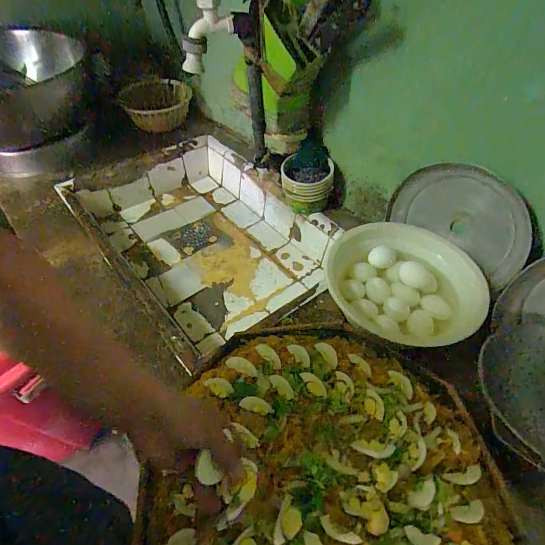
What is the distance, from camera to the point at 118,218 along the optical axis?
2.979 feet

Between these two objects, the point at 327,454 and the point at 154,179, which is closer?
the point at 327,454

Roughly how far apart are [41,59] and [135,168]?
0.302 meters

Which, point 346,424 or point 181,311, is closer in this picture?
point 346,424

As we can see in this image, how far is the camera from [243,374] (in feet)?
1.568

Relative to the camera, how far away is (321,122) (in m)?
0.677

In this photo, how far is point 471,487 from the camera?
401mm

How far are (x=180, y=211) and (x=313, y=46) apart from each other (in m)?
0.540

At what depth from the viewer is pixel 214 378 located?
1.545 feet

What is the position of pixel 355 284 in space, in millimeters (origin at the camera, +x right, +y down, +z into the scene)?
(142, 21, 607)

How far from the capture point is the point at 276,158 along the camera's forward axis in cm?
78.9

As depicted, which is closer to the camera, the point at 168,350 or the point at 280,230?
the point at 168,350

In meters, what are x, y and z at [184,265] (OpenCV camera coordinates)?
(-0.208, -0.016, 0.831)

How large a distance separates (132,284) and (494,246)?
65.5cm

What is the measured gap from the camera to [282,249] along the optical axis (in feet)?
2.859

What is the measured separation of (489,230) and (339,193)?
0.297 metres

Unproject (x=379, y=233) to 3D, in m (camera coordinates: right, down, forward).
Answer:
(0.198, -0.072, 0.655)

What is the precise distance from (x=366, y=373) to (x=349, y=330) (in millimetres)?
74

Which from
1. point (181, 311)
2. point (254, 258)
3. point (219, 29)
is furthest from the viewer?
point (254, 258)

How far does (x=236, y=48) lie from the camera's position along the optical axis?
1.958ft

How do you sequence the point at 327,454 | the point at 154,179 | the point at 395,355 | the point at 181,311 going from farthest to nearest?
the point at 154,179, the point at 181,311, the point at 395,355, the point at 327,454

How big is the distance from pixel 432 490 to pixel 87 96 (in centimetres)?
99.1

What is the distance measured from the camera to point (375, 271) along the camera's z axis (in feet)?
2.102
